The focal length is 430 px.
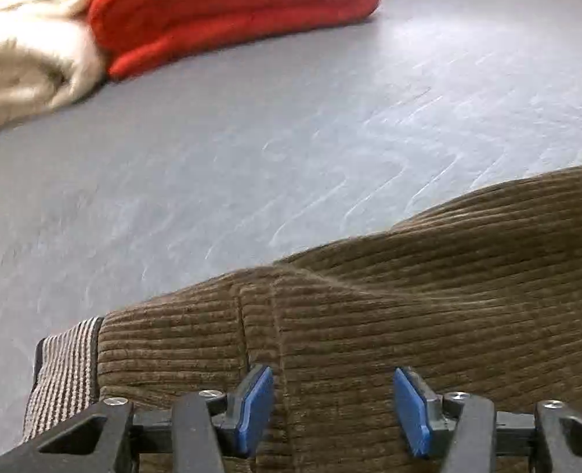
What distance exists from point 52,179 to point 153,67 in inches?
15.51

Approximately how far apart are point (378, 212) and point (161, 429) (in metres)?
0.26

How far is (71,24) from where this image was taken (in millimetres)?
716

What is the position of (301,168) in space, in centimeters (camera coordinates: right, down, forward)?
(0.9, -6.3, 39.5)

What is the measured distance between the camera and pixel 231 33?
776 mm

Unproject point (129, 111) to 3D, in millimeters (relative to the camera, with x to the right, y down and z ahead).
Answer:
(-261, -202, 640)

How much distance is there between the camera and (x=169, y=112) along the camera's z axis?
58.8 centimetres

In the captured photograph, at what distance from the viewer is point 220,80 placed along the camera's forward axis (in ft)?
2.14

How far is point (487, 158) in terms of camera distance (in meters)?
0.36

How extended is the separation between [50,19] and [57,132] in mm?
284

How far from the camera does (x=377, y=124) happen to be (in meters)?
0.44

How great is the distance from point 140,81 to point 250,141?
0.45 metres

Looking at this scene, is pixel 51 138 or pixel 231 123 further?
pixel 51 138

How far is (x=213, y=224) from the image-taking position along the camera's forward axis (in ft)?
1.16

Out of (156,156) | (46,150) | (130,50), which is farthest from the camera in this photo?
(130,50)

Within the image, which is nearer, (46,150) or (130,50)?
(46,150)

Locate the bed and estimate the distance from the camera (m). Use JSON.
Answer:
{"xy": [290, 127], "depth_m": 0.466}

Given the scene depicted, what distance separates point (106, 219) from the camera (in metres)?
0.40
